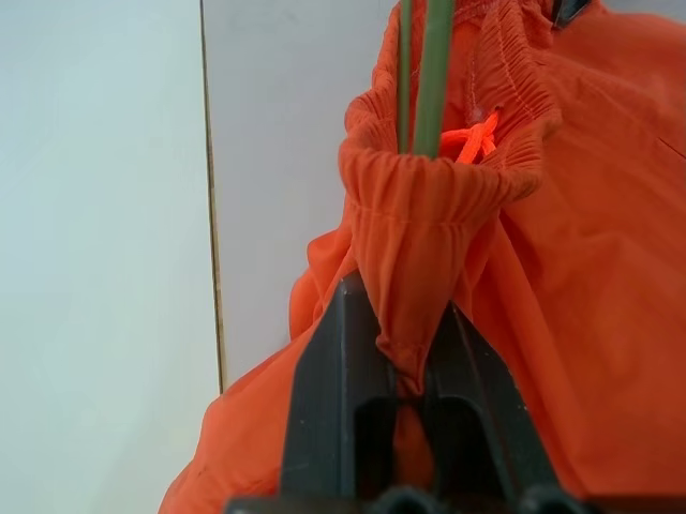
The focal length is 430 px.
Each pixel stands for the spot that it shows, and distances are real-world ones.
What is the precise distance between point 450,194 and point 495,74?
8.2 centimetres

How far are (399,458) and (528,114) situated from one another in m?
0.090

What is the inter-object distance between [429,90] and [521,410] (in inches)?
2.17

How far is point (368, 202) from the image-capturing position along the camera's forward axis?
2.43 inches

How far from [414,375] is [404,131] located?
50 mm

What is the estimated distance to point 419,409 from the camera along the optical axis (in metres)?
0.065

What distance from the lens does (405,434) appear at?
65mm

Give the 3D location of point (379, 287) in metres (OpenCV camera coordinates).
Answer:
(0.005, 0.004, 0.064)

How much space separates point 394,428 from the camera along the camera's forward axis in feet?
0.208

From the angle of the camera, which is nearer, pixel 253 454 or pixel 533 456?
pixel 533 456

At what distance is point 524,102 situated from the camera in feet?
0.365

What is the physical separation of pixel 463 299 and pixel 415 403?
24 millimetres

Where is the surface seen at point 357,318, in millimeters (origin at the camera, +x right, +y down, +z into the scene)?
(2, 10, 66)

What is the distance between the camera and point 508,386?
62 mm

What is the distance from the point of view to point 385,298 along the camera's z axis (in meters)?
0.064

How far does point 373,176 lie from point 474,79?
0.086m

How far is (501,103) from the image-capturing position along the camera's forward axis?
0.382 ft

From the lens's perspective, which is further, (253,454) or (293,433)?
(253,454)

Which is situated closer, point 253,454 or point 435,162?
point 435,162

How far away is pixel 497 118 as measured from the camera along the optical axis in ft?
0.378

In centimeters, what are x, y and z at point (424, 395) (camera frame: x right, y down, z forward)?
(1.2, 2.1, 6.4)
